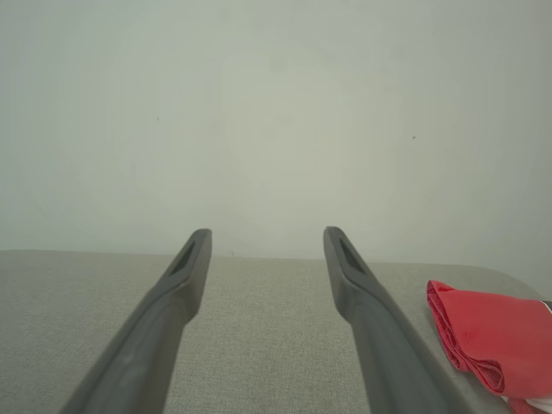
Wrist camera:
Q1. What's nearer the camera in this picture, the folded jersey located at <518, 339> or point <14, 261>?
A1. The folded jersey located at <518, 339>

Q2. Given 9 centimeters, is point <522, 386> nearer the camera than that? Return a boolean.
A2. False

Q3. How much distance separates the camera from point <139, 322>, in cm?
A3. Around 6.6 centimeters

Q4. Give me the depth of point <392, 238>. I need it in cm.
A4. Around 62.8 centimeters

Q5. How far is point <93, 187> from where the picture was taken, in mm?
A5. Around 709 millimeters

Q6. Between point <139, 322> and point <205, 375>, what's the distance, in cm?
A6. Around 21.6 centimeters

